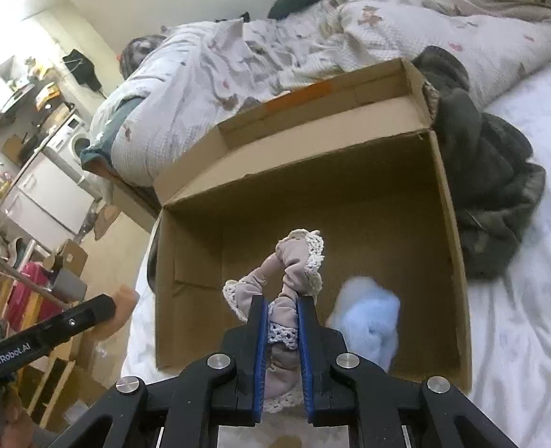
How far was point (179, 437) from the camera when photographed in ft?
0.158

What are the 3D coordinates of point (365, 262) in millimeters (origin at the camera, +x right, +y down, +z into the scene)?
(89, 39, 281)

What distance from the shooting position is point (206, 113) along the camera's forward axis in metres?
0.581

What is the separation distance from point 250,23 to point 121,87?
65.7 centimetres

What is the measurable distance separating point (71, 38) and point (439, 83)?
12.768 ft

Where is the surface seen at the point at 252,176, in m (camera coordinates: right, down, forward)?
(-0.020, -0.042, 0.253)

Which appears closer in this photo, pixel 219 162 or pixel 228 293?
pixel 228 293

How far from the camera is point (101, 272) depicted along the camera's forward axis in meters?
1.677

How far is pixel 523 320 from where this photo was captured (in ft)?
0.629

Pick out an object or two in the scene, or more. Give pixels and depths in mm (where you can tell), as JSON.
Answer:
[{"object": "scrunchie", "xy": [285, 277], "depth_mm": 130}, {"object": "box", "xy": [443, 206]}]

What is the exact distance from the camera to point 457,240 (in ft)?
0.517

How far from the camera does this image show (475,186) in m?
0.230

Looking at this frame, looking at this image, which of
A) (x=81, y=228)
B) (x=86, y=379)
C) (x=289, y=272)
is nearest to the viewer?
(x=289, y=272)

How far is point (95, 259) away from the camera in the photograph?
1.858 meters

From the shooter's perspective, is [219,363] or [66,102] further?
[66,102]

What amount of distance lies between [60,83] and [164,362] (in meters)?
3.375

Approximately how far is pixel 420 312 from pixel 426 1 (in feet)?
2.561

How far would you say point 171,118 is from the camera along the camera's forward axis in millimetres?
555
